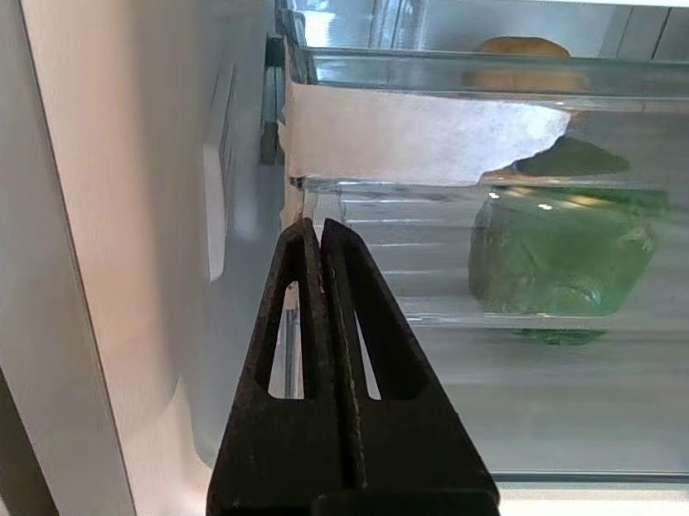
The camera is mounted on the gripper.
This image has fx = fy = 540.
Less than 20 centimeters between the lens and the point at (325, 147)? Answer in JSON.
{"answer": true}
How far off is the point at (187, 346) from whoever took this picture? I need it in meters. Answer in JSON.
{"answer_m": 0.157}
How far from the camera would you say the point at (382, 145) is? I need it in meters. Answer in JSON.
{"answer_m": 0.112}
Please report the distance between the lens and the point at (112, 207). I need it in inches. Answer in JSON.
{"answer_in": 4.3}
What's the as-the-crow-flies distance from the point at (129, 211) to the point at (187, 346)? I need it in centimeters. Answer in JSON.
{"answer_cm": 5.8}
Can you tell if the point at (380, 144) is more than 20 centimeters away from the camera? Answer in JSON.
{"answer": false}
